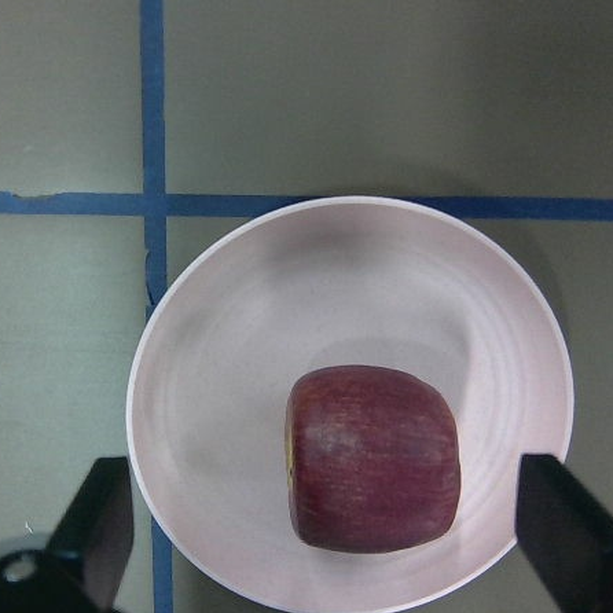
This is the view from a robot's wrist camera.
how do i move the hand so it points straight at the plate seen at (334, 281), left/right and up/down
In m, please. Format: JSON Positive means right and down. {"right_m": 0.012, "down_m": -0.026}
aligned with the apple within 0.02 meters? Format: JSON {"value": false}
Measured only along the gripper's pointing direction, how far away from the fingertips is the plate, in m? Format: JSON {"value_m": 0.142}
